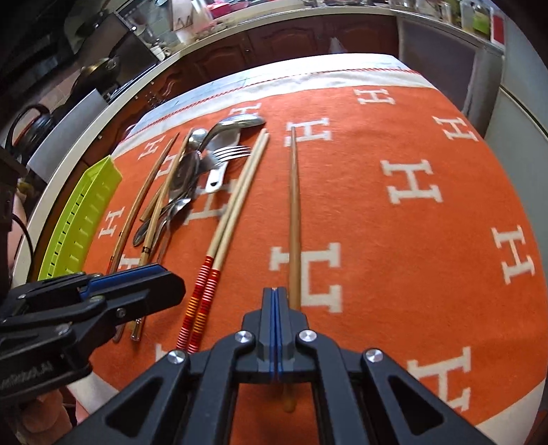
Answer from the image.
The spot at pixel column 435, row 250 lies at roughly 11.1cm from the camera.
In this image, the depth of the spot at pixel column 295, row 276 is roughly 12.9cm.
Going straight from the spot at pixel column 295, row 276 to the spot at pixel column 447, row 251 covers 10.4cm.
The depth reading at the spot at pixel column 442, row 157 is 14.4cm.
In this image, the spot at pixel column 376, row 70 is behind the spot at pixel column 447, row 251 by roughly 15.4cm.
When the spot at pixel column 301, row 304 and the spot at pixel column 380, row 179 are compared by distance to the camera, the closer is the spot at pixel column 301, row 304.
